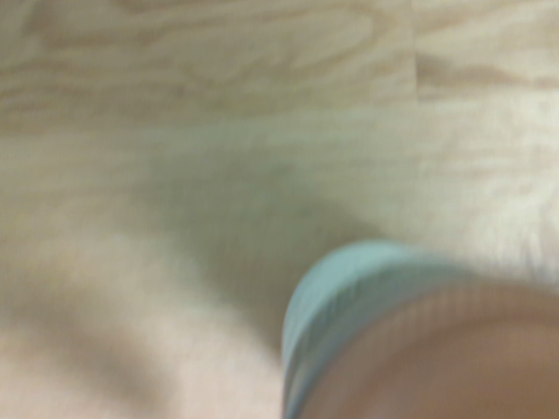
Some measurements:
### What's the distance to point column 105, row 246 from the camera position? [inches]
Maybe 6.4 in.

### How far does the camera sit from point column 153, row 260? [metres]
It's 0.163 m away.

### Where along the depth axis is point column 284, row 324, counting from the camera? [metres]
About 0.160 m.

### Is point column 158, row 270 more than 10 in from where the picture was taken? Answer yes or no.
No

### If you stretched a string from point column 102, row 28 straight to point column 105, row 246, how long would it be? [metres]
Roughly 0.057 m in a straight line.

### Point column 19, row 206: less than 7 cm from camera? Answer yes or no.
No

